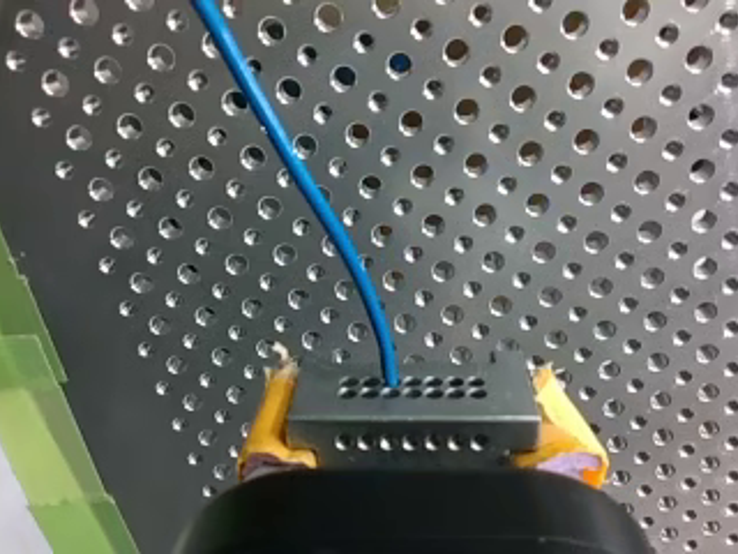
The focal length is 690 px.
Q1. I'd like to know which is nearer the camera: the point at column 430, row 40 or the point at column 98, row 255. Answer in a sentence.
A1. That's the point at column 430, row 40.

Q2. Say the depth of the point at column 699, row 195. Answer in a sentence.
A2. It's roughly 25.7 cm from the lens.

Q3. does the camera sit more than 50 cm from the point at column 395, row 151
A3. nope

